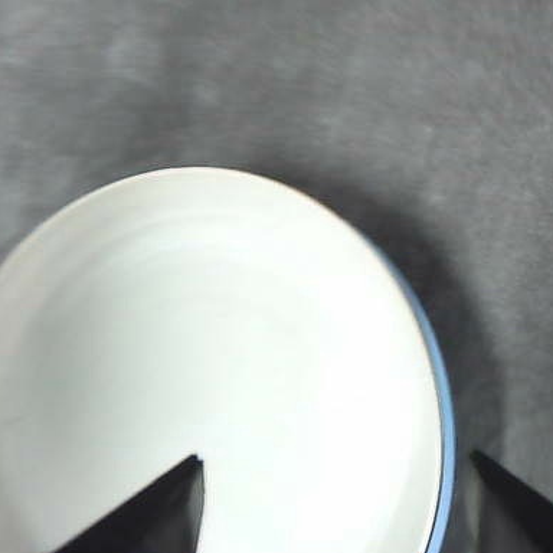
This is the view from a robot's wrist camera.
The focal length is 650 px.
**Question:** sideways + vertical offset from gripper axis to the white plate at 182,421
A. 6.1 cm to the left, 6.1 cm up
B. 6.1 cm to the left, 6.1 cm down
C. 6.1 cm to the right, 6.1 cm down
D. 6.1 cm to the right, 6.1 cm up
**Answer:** B

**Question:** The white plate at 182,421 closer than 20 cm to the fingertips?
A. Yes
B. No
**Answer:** A

